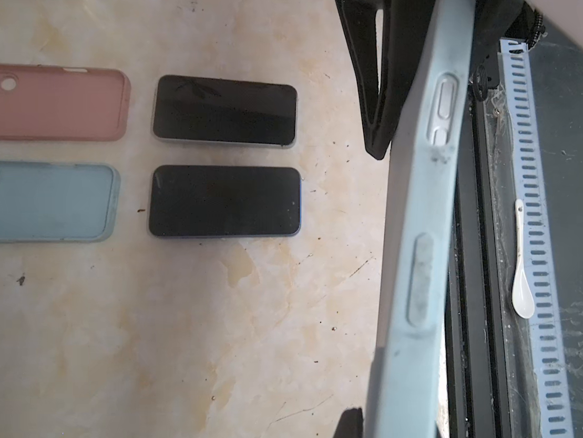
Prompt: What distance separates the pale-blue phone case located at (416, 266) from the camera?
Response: I'd say 0.066 metres.

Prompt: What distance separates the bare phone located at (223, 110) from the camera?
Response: I'd say 0.420 metres.

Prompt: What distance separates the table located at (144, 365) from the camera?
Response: I'd say 0.369 metres.

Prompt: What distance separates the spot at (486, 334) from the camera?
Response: I'd say 0.343 metres.

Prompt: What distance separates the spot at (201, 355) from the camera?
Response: I'd say 0.366 metres.

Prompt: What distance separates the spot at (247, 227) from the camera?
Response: I'd say 0.387 metres.

